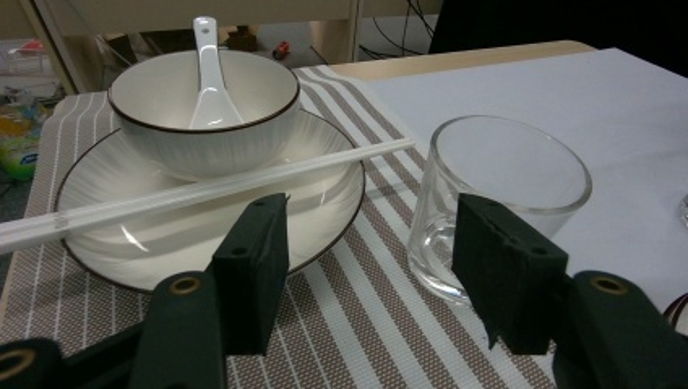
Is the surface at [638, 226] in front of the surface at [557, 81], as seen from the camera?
Yes
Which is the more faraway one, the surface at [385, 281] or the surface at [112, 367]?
The surface at [385, 281]
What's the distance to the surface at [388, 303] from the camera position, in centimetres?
About 19.9 centimetres
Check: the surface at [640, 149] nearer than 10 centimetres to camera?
No
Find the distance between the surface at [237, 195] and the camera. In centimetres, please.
About 24.2 centimetres
